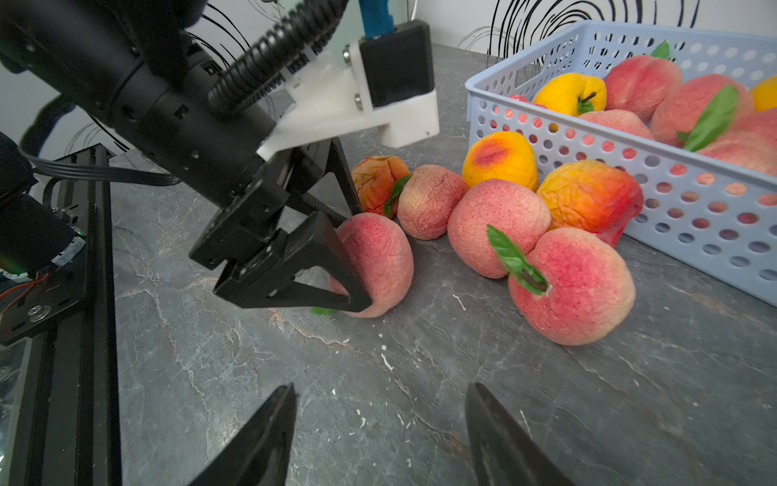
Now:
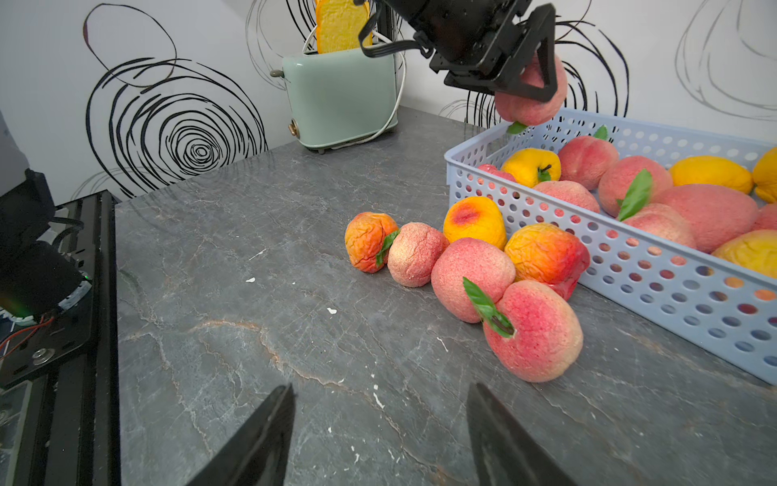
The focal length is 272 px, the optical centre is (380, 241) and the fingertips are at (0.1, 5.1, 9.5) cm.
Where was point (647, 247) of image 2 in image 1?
[725, 185]
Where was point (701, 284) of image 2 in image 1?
out of view
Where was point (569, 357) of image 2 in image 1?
[616, 318]
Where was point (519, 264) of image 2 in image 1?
[554, 209]
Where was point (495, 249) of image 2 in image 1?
[527, 191]
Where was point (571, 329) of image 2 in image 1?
[623, 284]
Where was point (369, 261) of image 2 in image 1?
[376, 211]
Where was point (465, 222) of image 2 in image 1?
[489, 162]
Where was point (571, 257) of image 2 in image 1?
[622, 199]
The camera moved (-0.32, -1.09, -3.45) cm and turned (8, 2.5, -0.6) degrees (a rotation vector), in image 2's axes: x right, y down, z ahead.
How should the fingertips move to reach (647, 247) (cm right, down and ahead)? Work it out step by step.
In image 1: (725, 185)
Lens distortion: small
Corrected for the turn = (725, 185) rotated by (-8, -2.5, 0.6) degrees = (691, 229)
Disparity in x = 691 - 647 = 44 px
Pixels from centre = 691 - 380 = 311 px
Depth = (focal length * move right - pixels from centre * move ahead) / disparity = (272 * (-0.32) - 311 * (-3.45)) / 44 = (-87.04 - (-1072.95)) / 44 = 985.91 / 44 = 22.4 cm
Right of the camera = (x - centre x) * depth / focal length = (647 - 380) * 22.4 / 272 = 22.0 cm
Down from the camera = (y - centre y) * depth / focal length = (247 - 241) * 22.4 / 272 = 0.5 cm
Offset = (right, down, depth) - fingertips = (22.0, 0.5, 22.4) - (0.1, 5.1, 9.5) = (21.9, -4.6, 12.9) cm
Between the fingers? no
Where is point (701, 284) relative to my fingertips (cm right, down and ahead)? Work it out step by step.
In image 1: out of view, so can't triangulate
Estimated depth ~ 20.5 cm
Right of the camera ~ 24.4 cm
Down from the camera ~ 3.0 cm
Offset = (right, down, depth) - fingertips = (24.4, 3.0, 20.5) - (0.1, 5.1, 9.5) = (24.3, -2.1, 11.0) cm
Between the fingers? no
